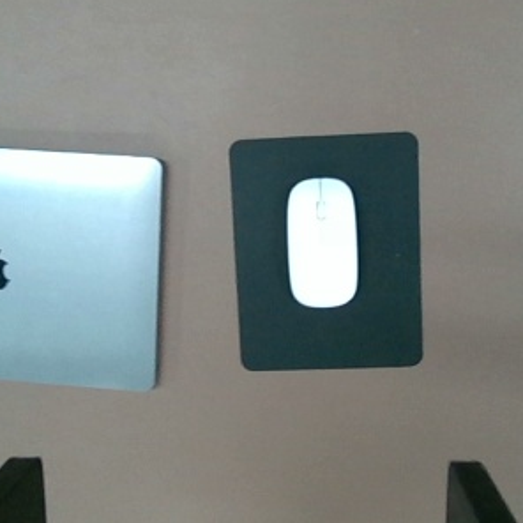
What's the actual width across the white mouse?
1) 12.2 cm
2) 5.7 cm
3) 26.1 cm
2
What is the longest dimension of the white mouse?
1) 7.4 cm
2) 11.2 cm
2
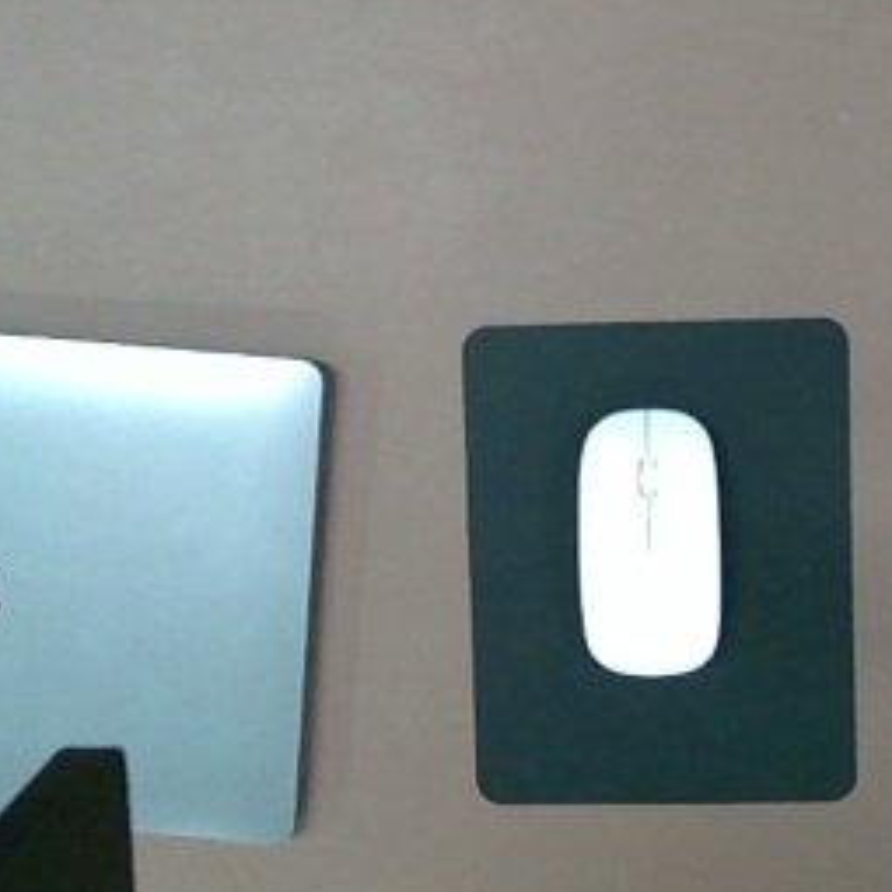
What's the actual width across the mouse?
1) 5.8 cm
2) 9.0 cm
1
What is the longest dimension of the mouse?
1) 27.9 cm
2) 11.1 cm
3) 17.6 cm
2
